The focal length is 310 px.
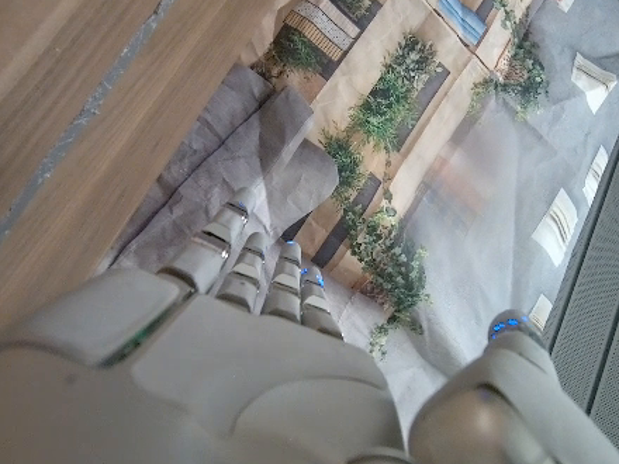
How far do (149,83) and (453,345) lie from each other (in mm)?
633

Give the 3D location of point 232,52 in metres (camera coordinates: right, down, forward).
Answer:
(-0.125, -0.269, 0.519)

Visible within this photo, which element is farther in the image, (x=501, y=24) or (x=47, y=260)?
(x=501, y=24)

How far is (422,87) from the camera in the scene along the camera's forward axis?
641 millimetres

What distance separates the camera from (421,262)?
1.973 ft

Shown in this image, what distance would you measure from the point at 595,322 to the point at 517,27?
1.13 meters

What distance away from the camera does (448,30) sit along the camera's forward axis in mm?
658

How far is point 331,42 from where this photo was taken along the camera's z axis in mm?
592

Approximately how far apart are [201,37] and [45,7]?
22.7cm

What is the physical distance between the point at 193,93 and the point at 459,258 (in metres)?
0.55

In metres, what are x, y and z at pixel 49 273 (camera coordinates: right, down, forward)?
(-0.287, 0.043, 0.347)

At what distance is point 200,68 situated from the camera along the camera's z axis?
428 mm

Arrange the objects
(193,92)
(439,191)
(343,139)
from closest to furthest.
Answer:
(193,92) → (343,139) → (439,191)

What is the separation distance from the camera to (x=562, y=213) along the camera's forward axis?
694 mm

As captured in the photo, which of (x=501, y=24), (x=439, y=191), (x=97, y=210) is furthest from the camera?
(x=501, y=24)

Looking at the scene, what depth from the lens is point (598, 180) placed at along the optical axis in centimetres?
73.9

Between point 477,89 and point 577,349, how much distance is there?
3.781 ft

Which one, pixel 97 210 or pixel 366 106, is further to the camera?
pixel 366 106

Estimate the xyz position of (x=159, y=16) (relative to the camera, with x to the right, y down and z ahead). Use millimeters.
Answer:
(-133, -177, 284)

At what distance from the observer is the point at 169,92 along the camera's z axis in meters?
0.38

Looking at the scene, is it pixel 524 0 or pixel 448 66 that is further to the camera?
pixel 524 0

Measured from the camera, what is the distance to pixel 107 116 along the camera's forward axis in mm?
290

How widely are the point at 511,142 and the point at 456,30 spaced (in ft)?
0.81
